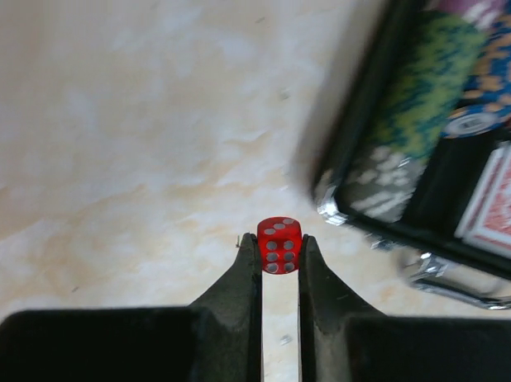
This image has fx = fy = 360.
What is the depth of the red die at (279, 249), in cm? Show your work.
True span ≈ 2.2 cm
Endpoints: (279, 217), (279, 273)
Span in pixels = 273 - 217 = 56 px
Distance = focal length * true span / span in pixels = 360 * 2.2 / 56 = 14.1 cm
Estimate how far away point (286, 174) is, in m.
0.228
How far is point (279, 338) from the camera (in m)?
0.264
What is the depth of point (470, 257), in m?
0.232
